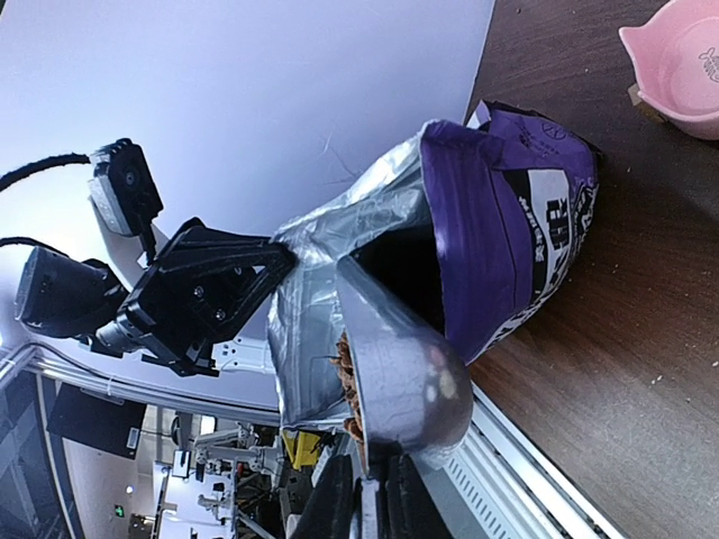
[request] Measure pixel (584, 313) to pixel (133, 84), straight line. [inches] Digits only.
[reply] 28.5
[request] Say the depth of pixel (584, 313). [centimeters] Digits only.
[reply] 32.3
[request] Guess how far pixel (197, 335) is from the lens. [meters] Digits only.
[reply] 0.227
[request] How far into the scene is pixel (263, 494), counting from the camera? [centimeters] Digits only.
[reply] 351.2
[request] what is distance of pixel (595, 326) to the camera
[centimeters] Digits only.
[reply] 30.7
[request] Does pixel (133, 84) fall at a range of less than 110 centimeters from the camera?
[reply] yes
